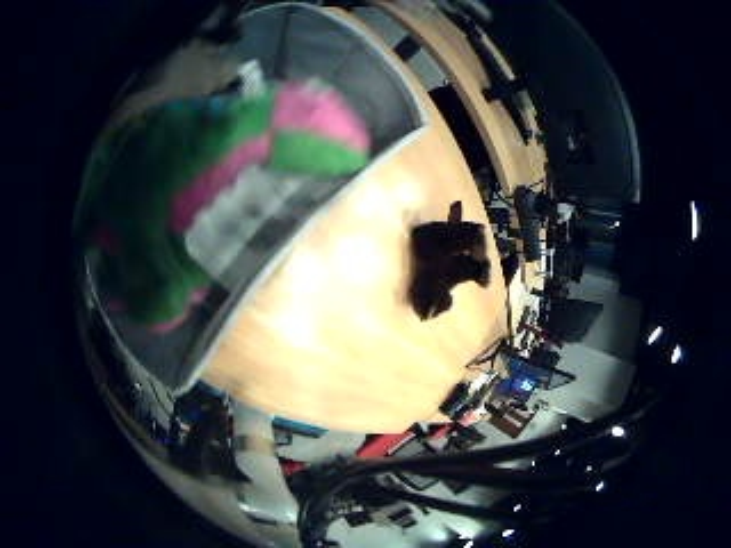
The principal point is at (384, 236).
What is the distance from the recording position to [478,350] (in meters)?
0.699

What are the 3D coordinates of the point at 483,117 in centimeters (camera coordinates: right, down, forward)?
(26.1, -33.0, 32.1)

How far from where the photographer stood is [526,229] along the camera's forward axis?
0.438 metres

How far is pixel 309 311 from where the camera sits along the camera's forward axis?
10.37 inches

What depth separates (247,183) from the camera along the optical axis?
0.589 feet

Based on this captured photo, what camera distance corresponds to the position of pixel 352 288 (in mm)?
295

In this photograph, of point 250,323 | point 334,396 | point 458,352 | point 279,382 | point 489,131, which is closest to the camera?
point 250,323

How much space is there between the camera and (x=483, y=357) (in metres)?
0.764

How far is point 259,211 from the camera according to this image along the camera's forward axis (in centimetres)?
19.3

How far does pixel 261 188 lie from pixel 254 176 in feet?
0.062

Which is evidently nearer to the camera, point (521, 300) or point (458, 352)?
point (458, 352)

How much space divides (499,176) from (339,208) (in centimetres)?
45.8

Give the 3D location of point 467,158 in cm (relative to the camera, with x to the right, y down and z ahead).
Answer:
(45.0, -46.1, 76.2)

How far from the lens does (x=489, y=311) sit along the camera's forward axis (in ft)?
1.907

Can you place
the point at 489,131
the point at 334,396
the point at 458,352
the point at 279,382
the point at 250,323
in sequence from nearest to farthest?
the point at 250,323 < the point at 279,382 < the point at 334,396 < the point at 489,131 < the point at 458,352

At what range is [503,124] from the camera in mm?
379

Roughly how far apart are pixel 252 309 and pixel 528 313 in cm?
166.9

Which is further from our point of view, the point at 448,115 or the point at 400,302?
the point at 448,115

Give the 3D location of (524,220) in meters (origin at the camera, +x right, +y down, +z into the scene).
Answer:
(0.449, -0.085, 0.427)

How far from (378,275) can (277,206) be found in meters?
0.203

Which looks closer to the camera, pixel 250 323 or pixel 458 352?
pixel 250 323

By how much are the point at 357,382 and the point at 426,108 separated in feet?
2.131

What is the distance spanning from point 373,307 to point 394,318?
2.47 inches
